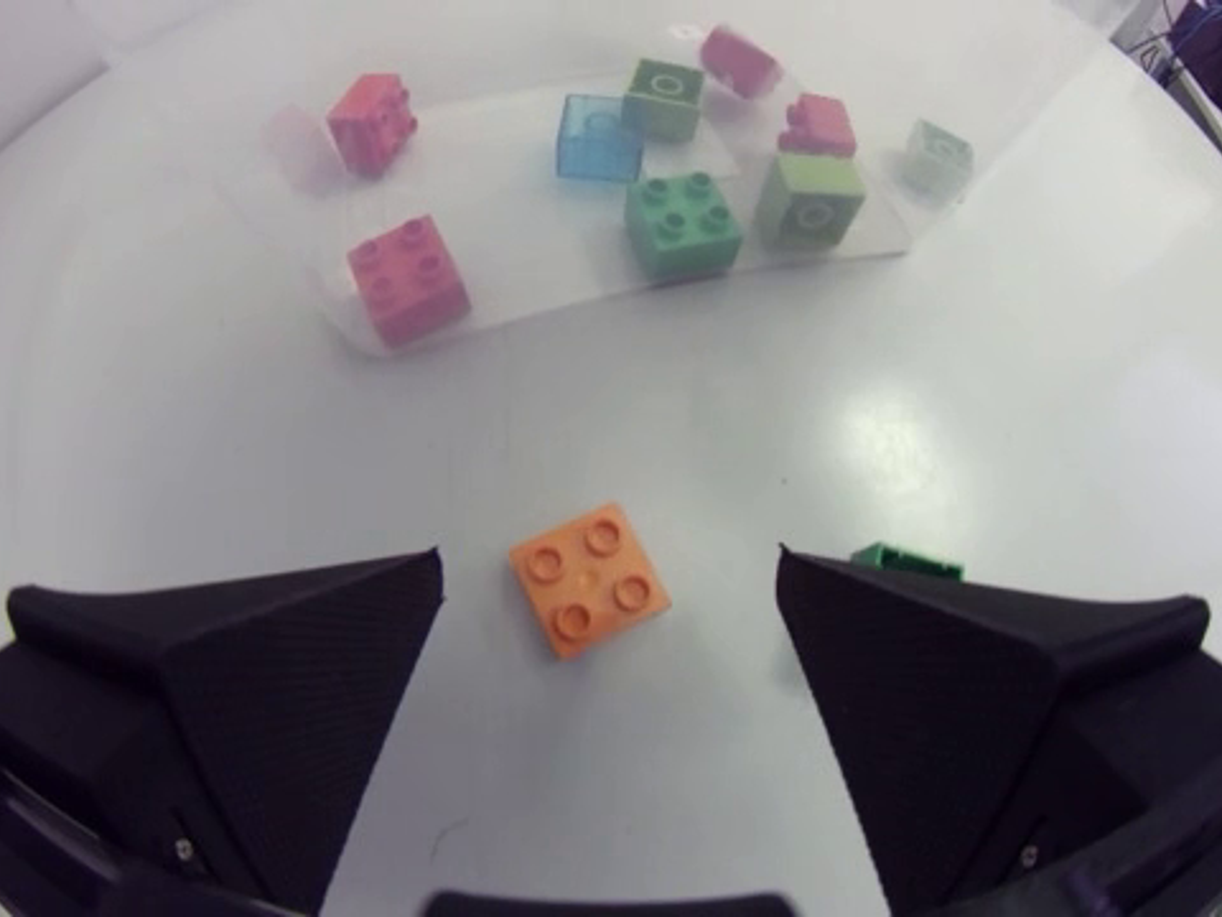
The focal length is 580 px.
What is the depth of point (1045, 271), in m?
0.221
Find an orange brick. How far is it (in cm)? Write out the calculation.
Position in the image: (589, 579)
Opposite edges: (530, 609), (646, 550)
Apparent size = √((646 − 530)² + (609 − 550)²) = 130 px
Real size ≈ 3.3 cm
Depth = focal length × real size ÷ apparent size = 580 × 3.3 ÷ 130 = 14.7 cm
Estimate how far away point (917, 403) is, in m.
0.187
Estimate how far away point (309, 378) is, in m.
0.179
